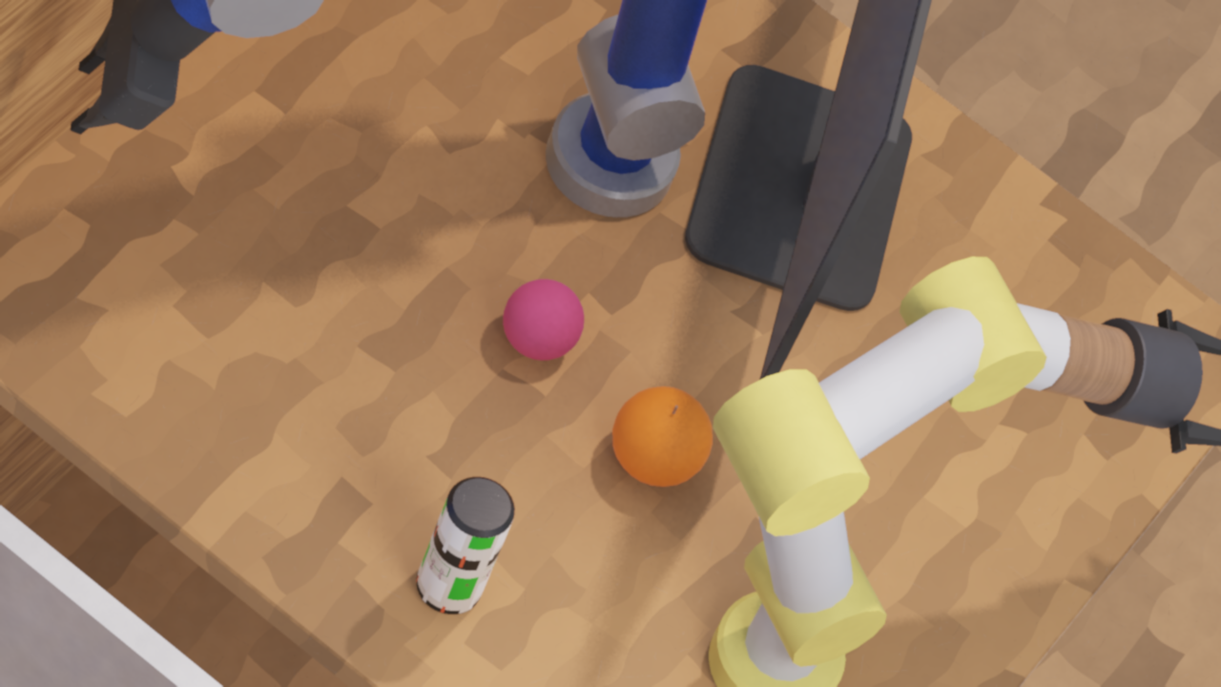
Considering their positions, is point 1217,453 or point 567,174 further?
point 1217,453

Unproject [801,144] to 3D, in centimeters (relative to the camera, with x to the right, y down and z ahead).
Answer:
(16.6, -17.3, 321.1)

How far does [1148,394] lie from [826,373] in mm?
362

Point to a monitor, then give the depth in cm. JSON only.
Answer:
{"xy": [812, 173], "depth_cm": 318.8}

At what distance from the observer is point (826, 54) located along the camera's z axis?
129.28 inches

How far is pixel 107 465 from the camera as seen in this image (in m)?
2.898

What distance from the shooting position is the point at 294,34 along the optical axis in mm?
3161

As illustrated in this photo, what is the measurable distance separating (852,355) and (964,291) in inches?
15.18

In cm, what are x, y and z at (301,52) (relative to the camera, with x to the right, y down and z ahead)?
(-26.4, -24.8, 315.3)

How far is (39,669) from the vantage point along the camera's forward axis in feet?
8.212

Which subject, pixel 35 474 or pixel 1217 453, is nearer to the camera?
pixel 35 474

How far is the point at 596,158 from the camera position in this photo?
10.211 feet

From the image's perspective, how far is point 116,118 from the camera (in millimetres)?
2754

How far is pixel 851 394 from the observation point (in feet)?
8.523

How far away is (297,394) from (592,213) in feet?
1.066

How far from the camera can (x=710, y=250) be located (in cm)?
312.9

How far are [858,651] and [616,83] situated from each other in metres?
0.503

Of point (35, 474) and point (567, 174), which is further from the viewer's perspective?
point (35, 474)
